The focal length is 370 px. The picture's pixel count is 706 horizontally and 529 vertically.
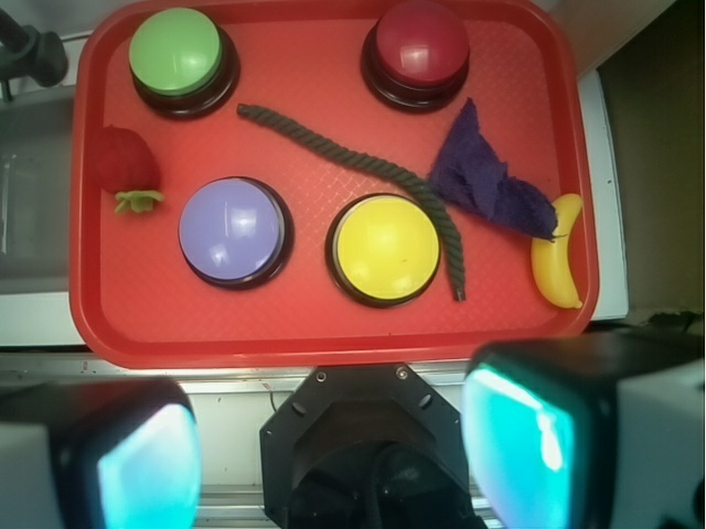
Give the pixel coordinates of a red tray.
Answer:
(330,331)

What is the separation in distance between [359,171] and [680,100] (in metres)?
0.243

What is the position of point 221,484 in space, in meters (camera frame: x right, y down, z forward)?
(-0.090, 0.171, 0.280)

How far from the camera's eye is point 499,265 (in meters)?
0.291

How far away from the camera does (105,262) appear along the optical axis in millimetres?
288

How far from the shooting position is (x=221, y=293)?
0.945 feet

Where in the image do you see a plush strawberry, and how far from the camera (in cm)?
(122, 165), 25.3 cm

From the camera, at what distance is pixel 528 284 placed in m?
0.291

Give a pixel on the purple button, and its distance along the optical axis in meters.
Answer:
(233,229), 0.258 meters

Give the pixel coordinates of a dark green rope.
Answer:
(364,165)

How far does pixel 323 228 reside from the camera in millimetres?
292

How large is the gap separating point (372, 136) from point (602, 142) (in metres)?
0.209

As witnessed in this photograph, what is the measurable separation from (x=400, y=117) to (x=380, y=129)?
20 mm

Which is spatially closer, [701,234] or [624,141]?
[701,234]

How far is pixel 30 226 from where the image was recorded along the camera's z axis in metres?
0.293

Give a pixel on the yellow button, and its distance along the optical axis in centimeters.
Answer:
(386, 249), 25.3 centimeters

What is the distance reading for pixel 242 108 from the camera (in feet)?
0.947

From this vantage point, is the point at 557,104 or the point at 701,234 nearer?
the point at 701,234

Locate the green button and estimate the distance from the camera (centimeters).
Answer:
(175, 55), 26.5 centimeters

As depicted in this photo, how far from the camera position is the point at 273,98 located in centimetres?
29.8

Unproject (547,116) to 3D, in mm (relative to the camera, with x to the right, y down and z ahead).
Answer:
(181, -131, 298)
